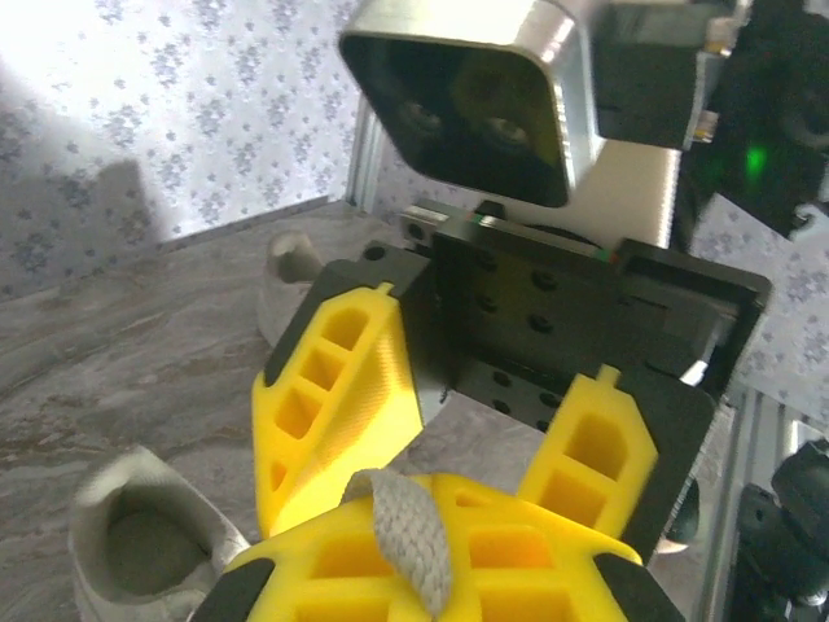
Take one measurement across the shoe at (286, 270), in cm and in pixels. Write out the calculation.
Real span: about 10.8 cm
Edge pixels: (258, 318), (307, 236)
Apparent span = sqrt((307 - 258)^2 + (318 - 236)^2) = 96 px
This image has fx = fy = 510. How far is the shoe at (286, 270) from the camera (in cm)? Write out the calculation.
Distance from the camera = focal length * real span / apparent span = 510 * 10.8 / 96 = 57.4 cm
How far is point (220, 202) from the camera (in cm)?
74.2
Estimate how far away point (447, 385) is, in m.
0.171
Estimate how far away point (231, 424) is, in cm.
47.3
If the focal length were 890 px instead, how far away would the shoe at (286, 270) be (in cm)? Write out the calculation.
Distance from the camera = focal length * real span / apparent span = 890 * 10.8 / 96 = 100.1 cm
